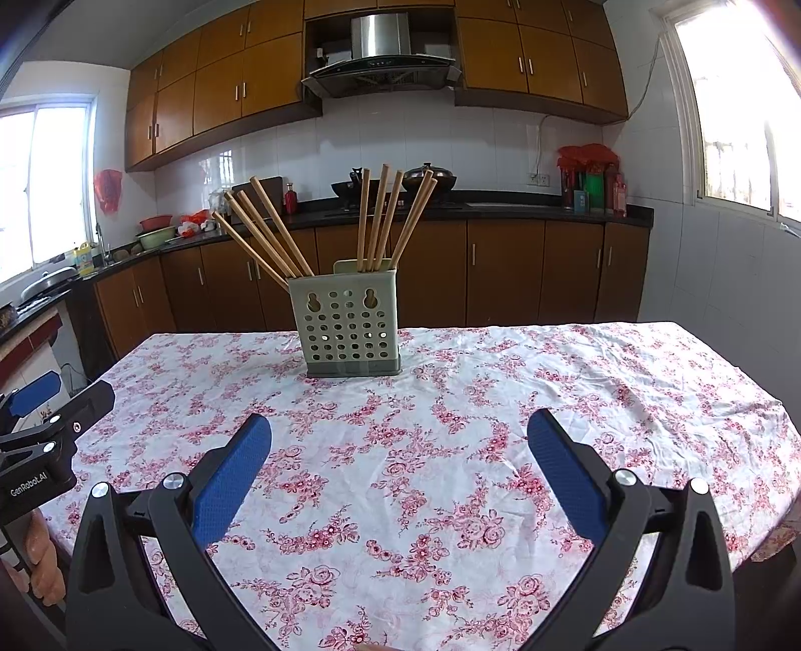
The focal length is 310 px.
Question: Quick check: the perforated cream holder wider than 30 centimeters? Write 1 for yes and 0 for no.
Answer: 0

Question: Depth of the floral cloth from the viewer in cm?
Answer: 20.4

Question: What's the depth of the perforated cream holder in this frame in cm?
Answer: 35.3

